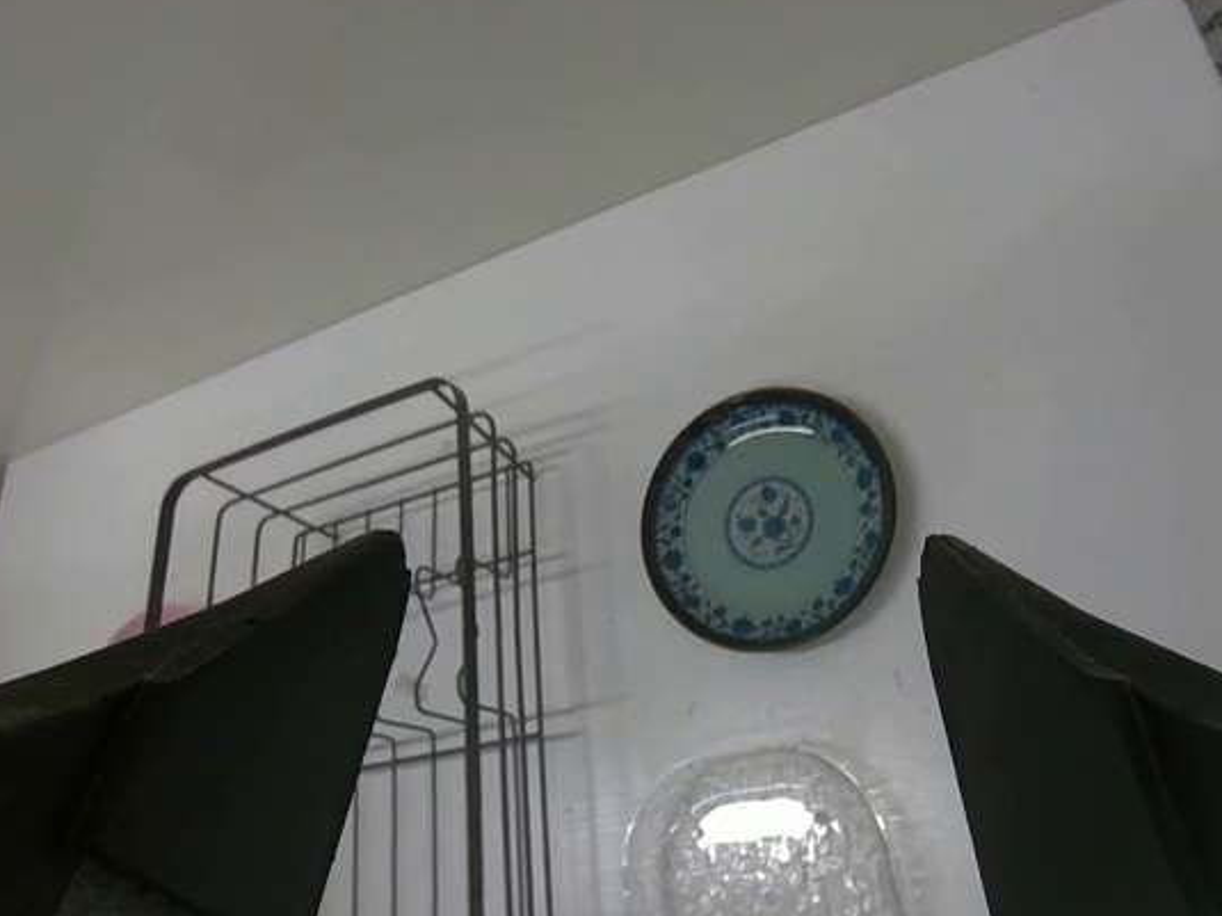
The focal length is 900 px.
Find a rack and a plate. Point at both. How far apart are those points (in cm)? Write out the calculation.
Rack: pixel (437, 901), depth ≈ 52.4 cm
Plate: pixel (773, 496), depth ≈ 51.0 cm
Offset in the image plane ≈ 30.9 cm
Depth offset = 52.4 − 51.0 = 1.4 cm
Straight-line distance = √(offset in the image plane² + depth offset²) = √(30.9² + 1.4²) = 30.9 cm
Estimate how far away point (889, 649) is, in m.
0.46
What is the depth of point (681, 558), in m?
0.52
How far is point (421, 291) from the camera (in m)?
0.71
